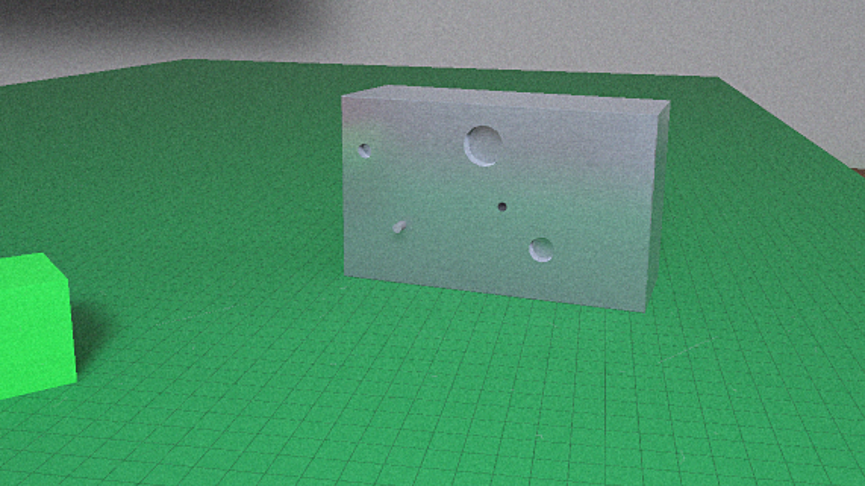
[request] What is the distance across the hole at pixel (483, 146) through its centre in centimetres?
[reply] 2.0 centimeters
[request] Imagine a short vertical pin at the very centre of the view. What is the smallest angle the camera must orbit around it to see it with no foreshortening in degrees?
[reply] 16°
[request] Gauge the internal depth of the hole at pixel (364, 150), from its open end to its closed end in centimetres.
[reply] 0.6 centimeters
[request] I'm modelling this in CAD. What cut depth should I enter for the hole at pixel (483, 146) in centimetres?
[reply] 0.7 centimeters
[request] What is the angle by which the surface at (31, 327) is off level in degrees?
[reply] 90°
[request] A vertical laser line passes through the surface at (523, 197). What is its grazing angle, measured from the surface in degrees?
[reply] 0°
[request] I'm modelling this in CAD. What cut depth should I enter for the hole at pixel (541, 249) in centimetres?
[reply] 0.6 centimeters
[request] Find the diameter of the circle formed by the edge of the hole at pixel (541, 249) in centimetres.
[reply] 1.2 centimeters
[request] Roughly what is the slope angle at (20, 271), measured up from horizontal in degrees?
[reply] 0°
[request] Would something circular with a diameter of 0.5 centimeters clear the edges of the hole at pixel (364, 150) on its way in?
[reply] Yes
